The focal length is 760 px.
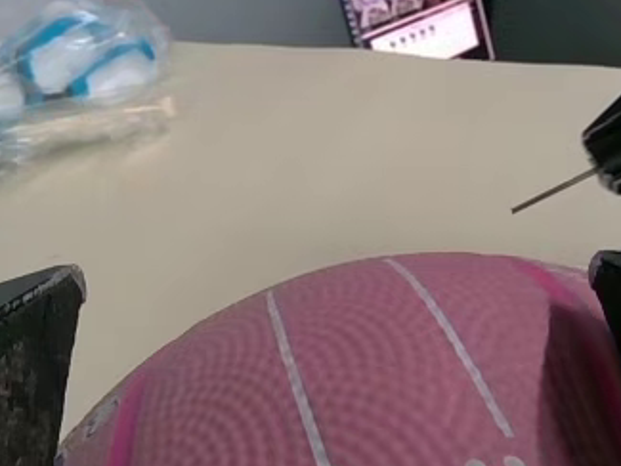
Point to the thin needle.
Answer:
(549, 193)

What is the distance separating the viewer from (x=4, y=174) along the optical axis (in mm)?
488

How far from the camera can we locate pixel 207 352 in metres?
0.104

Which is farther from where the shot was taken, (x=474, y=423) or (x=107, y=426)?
(x=107, y=426)

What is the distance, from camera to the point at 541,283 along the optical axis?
10.4 centimetres

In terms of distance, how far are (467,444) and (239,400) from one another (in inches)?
1.09

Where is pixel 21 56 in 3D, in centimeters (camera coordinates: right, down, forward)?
(-21.4, -13.2, 54.3)

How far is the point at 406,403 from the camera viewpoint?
3.26 inches

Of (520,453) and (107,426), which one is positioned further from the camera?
(107,426)

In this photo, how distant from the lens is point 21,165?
1.631 ft

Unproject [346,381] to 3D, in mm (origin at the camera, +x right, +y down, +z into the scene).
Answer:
(4, 17, 88)

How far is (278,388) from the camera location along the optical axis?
90 mm

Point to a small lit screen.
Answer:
[415,0]

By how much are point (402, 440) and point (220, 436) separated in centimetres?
2.2

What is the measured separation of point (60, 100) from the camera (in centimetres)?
55.5

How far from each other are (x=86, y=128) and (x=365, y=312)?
45.1 cm

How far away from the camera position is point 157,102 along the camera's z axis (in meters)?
0.532

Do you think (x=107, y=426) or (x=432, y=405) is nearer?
(x=432, y=405)

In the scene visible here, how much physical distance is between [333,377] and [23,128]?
0.460 metres
